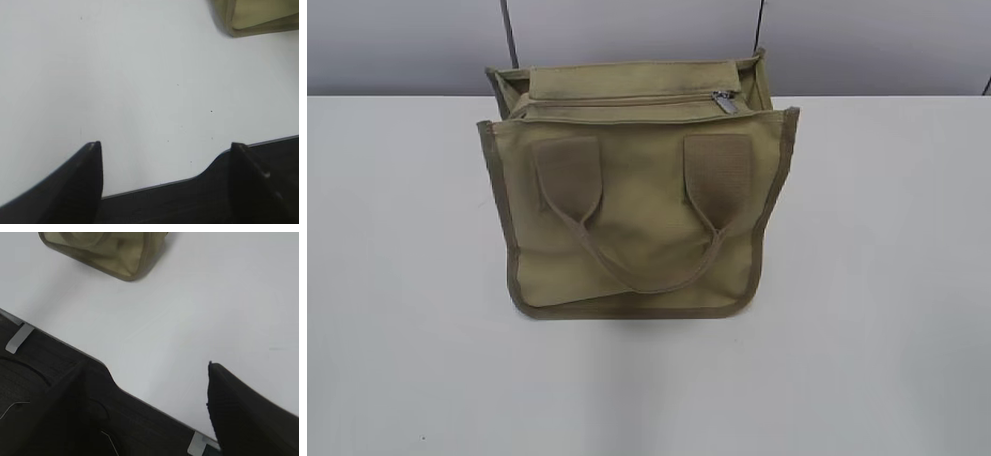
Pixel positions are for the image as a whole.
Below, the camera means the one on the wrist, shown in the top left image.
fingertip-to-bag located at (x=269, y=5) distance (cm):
33
